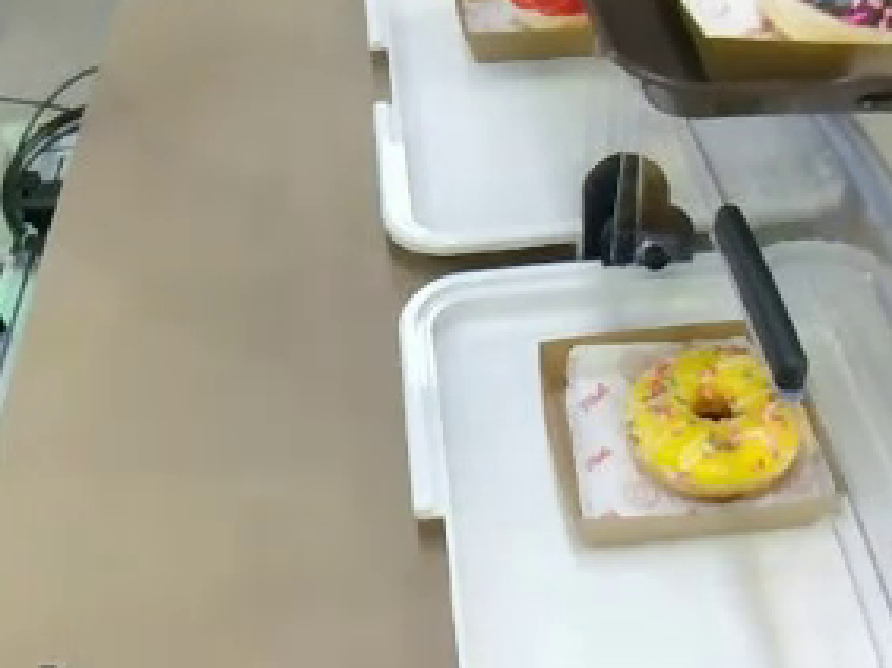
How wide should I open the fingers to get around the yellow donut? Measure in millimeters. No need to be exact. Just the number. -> 90
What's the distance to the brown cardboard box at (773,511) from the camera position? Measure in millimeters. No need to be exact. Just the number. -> 550
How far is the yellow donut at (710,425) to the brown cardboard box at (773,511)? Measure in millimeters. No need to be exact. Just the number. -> 56
